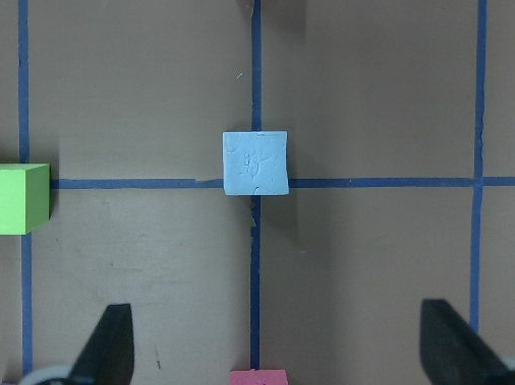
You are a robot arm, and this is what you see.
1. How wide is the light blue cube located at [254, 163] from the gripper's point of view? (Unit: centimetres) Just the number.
5.7
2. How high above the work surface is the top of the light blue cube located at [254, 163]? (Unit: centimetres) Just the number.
6.0
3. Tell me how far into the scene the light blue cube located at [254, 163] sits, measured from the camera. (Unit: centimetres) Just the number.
44.2
